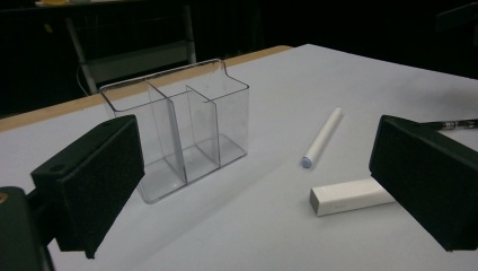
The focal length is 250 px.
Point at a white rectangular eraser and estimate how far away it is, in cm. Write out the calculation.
Location: (359, 194)
Endpoints: (348, 182), (354, 209)
Apparent size = √((354 - 348)² + (209 - 182)²) = 28 px
Actual size ≈ 2.5 cm
Depth = focal length · actual size / apparent size = 250 · 2.5 / 28 = 22.3 cm
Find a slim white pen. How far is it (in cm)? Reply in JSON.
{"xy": [317, 145], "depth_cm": 29.3}
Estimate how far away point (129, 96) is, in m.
0.23
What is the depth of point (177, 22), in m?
2.11
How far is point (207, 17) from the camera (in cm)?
238.9
